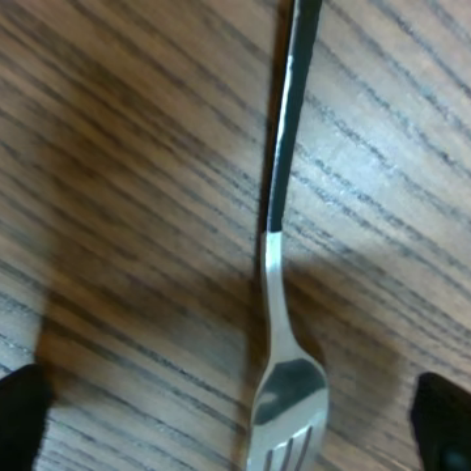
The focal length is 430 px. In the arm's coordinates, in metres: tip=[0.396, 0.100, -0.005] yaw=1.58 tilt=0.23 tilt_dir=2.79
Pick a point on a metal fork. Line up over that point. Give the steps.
Metal fork: pixel (292, 391)
Spot straight below the gripper: (226, 376)
Error right in the picture ≈ 0.016 m
Error up in the picture ≈ -0.003 m
Picture right, in the arm's axes = (cos(yaw), sin(yaw)) = (cos(1.58), sin(1.58)) = (-0.009, 1.000)
Picture up, in the arm's axes = (-sin(yaw), cos(yaw)) = (-1.000, -0.009)
Move = error right × picture right + error up × picture up = 0.016 × (-0.009, 1.000) + (-0.003) × (-1.000, -0.009) = (0.003, 0.016) m
Goal = tip + move = (0.396, 0.100) + (0.003, 0.016) = (0.399, 0.116) m
Length of the move = √(0.003² + 0.016²) = 0.016 m
Lined up before moving (within 0.02 m)? 0.016 < 0.02, so yes
